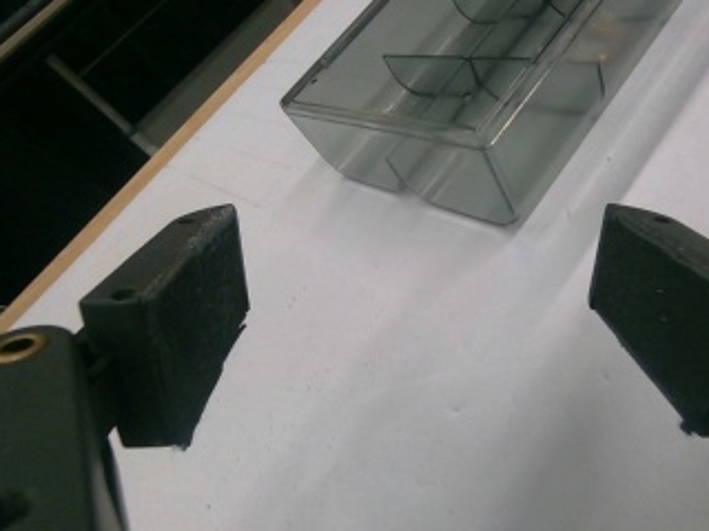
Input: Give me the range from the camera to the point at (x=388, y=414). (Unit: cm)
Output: The point at (x=388, y=414) sits about 16.3 cm away.
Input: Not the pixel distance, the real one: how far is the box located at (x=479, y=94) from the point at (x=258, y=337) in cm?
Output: That's roughly 14.9 cm.
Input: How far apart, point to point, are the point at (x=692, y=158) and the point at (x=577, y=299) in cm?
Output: That's roughly 6.4 cm.
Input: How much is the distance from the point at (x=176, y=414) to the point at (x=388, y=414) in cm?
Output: Best guess: 9.7 cm.
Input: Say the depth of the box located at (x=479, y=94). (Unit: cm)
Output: The box located at (x=479, y=94) sits about 21.6 cm away.
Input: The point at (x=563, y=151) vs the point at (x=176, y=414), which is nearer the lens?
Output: That would be the point at (x=176, y=414).
